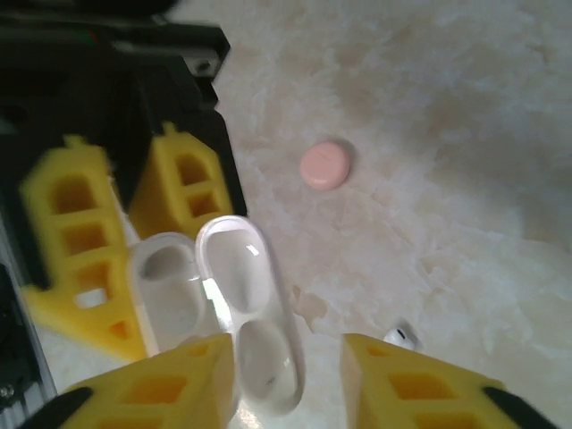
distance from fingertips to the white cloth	white cloth not visible
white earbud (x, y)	column 402, row 336
